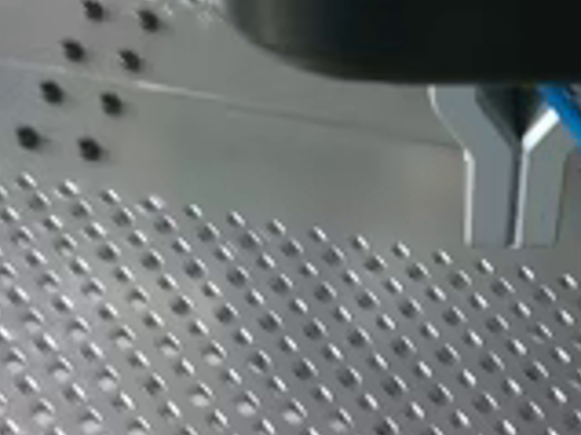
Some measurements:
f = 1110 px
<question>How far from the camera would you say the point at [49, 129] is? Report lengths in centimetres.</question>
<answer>About 56.2 cm.</answer>
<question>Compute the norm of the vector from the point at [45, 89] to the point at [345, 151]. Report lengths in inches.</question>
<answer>roughly 6.0 in</answer>
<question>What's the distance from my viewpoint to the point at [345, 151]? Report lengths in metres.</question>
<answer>About 0.555 m.</answer>
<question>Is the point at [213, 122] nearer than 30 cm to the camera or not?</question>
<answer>no</answer>
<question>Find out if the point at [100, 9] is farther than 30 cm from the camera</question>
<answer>yes</answer>
